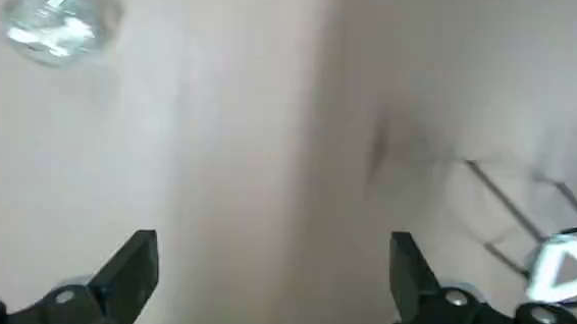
* **lateral correction for the alcohol lamp:** left
* **axial distance tip to the alcohol lamp:** 25.8 centimeters
